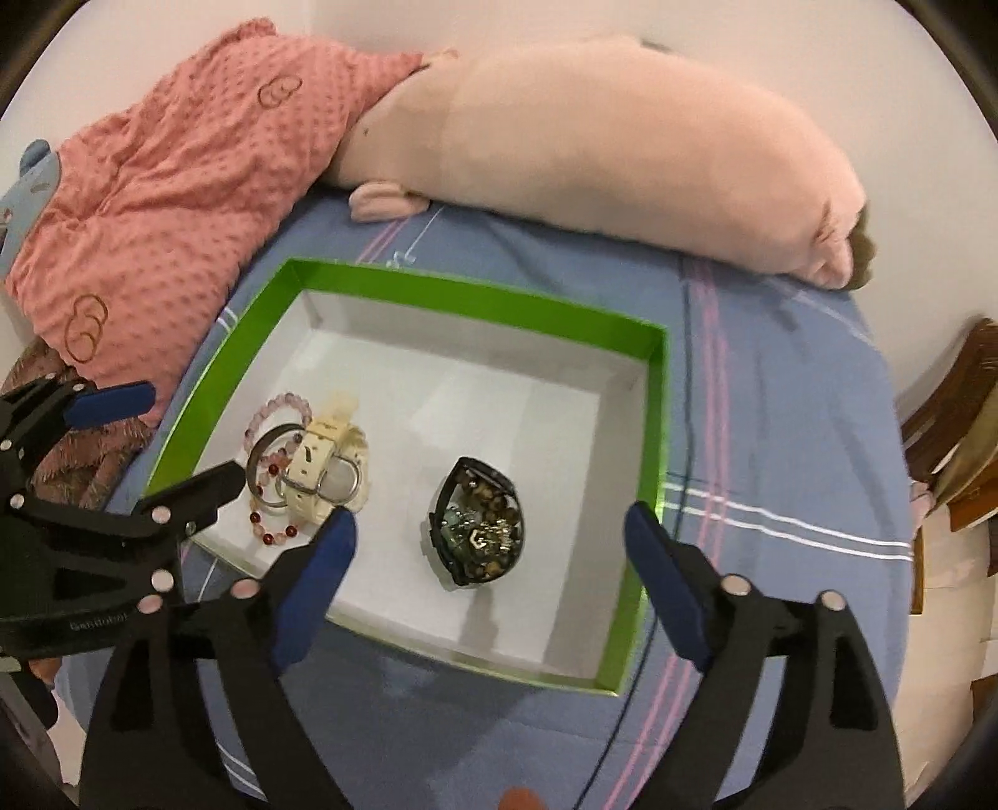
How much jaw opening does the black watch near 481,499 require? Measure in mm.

55 mm

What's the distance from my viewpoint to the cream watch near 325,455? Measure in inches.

7.5 in

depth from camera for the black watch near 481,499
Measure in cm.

21.7 cm

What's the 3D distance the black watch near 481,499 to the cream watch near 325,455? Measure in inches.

3.6 in

